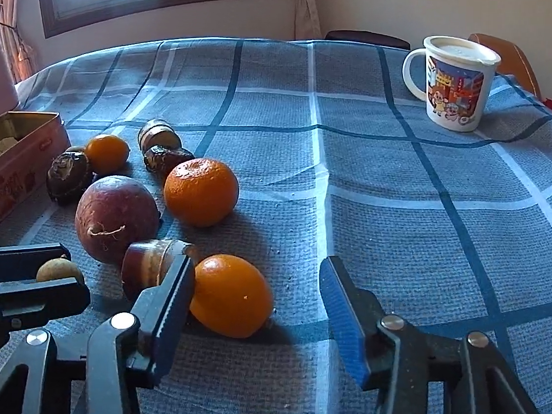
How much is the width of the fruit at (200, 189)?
46 millimeters

